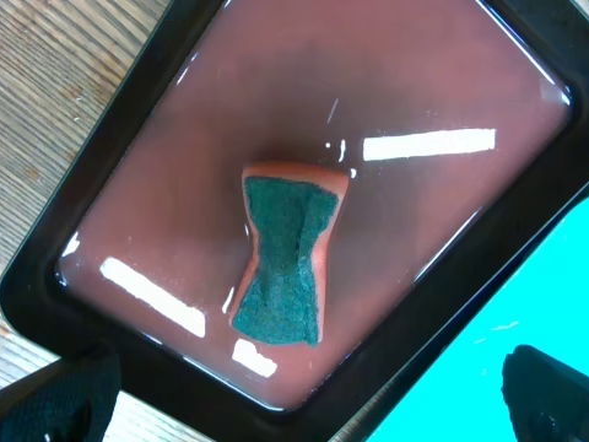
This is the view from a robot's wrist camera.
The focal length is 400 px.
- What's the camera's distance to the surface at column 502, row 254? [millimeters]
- 192 mm
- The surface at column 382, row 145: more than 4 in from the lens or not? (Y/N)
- Y
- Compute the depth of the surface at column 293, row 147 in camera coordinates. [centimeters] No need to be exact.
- 21 cm
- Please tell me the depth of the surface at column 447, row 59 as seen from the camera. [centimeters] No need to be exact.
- 19 cm
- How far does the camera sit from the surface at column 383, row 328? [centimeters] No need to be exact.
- 24 cm
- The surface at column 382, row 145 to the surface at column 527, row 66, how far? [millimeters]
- 81 mm
